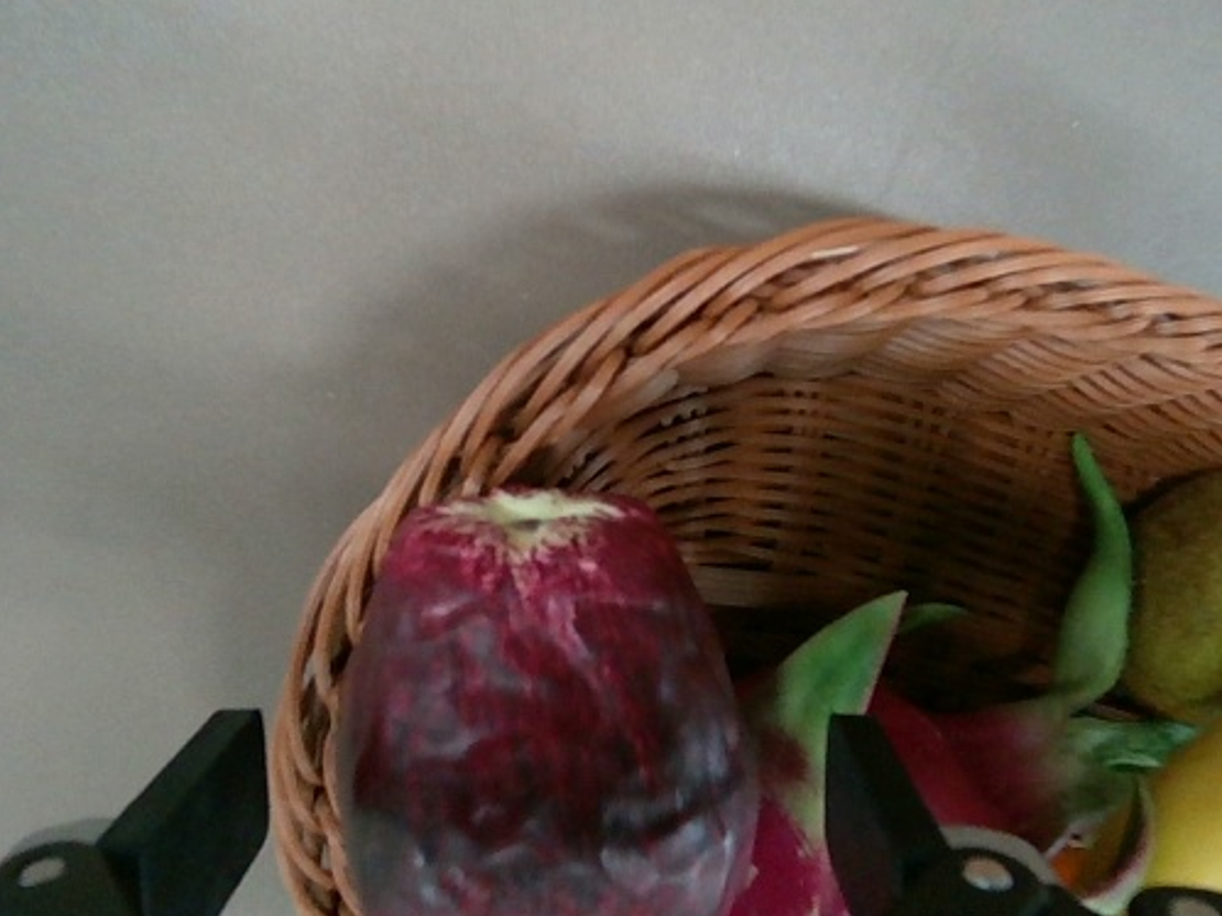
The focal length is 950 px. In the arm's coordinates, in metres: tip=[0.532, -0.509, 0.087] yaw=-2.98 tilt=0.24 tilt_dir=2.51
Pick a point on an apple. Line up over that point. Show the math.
Apple: at (537, 770)
Where the gripper would land: (545, 768)
Offset right in the picture ≈ -0.003 m
Offset up in the picture ≈ 0.018 m
Picture right, in the arm's axes = (cos(yaw), sin(yaw)) = (cos(-2.98), sin(-2.98)) = (-0.987, -0.161)
Picture up, in the arm's axes = (-sin(yaw), cos(yaw)) = (0.161, -0.987)
Move = offset right × picture right + offset up × picture up = -0.003 × (-0.987, -0.161) + 0.018 × (0.161, -0.987) = (0.006, -0.017) m
New position = tip + move = (0.532, -0.509) + (0.006, -0.017) = (0.538, -0.526) m
Length of the move = √(0.006² + (-0.017)²) = 0.018 m
Lined up before moving (within 0.02 m)? 0.018 < 0.02, so yes
